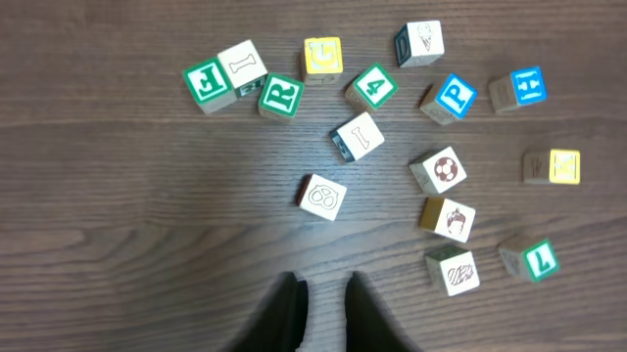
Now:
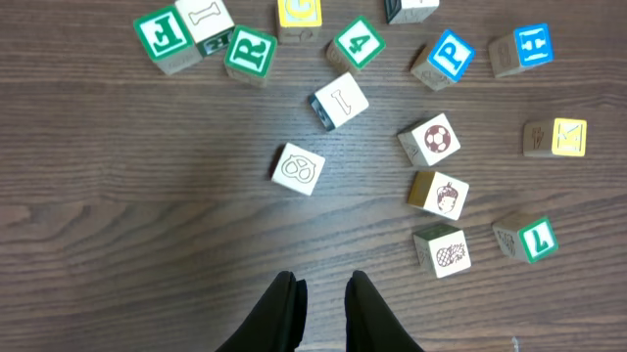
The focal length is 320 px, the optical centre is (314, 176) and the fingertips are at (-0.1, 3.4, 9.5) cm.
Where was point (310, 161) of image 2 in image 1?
[333, 190]
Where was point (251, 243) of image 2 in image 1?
[278, 264]
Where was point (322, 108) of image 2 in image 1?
[343, 142]
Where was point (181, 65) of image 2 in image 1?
[219, 105]
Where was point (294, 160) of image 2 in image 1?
[319, 190]
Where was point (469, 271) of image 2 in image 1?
[478, 289]
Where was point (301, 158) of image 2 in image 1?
[326, 187]
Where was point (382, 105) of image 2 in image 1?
[394, 138]
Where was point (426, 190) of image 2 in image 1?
[437, 215]
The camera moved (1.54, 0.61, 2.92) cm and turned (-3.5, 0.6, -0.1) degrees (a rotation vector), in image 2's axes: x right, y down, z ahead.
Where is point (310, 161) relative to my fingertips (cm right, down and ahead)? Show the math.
Match in image 1: (333, 190)
Lens distortion: small
Without the rotation = (333, 190) rotated by (3.5, -0.6, 0.1) degrees = (330, 170)
Shift in x = 330 - 310 = 20 px
Pixels from centre = 330 - 314 = 16 px
Depth = (focal length * move right - pixels from centre * move ahead) / shift = (320 * 1.54 - 16 * 2.92) / 20 = (492.8 - 46.72) / 20 = 446.08 / 20 = 22.3 cm
Right of the camera = (x - centre x) * depth / focal length = (310 - 314) * 22.3 / 320 = -0.3 cm
Down from the camera = (y - centre y) * depth / focal length = (161 - 176) * 22.3 / 320 = -1.0 cm
From the fingertips = (right, down, depth) - fingertips = (-0.3, -1.0, 22.3) - (-0.1, 3.4, 9.5) = (-0.2, -4.4, 12.8) cm
Is that point where the fingertips would close? no
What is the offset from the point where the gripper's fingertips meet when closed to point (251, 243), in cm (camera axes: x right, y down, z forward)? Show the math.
Match in image 1: (278, 264)
Lens distortion: small
Without the rotation = (278, 264) rotated by (3.5, -0.6, 0.1) degrees = (275, 243)
Shift in x = 275 - 251 = 24 px
Pixels from centre = 275 - 314 = -39 px
Depth = (focal length * move right - pixels from centre * move ahead) / shift = (320 * 1.54 - (-39) * 2.92) / 24 = (492.8 - (-113.88)) / 24 = 606.68 / 24 = 25.3 cm
Right of the camera = (x - centre x) * depth / focal length = (251 - 314) * 25.3 / 320 = -5.0 cm
Down from the camera = (y - centre y) * depth / focal length = (243 - 176) * 25.3 / 320 = 5.3 cm
From the fingertips = (right, down, depth) - fingertips = (-5.0, 5.3, 25.3) - (-0.1, 3.4, 9.5) = (-4.9, 1.9, 15.8) cm
Is that point where the fingertips would close? no
